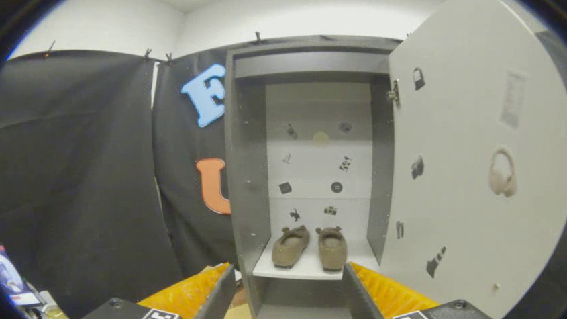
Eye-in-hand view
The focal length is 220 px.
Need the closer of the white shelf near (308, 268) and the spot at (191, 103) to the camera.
white shelf near (308, 268)
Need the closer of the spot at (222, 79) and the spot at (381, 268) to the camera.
spot at (381, 268)
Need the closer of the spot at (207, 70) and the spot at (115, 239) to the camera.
spot at (115, 239)
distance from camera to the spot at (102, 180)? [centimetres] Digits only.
72.1
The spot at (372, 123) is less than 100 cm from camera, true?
yes
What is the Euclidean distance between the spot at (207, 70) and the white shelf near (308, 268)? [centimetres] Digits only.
111.0
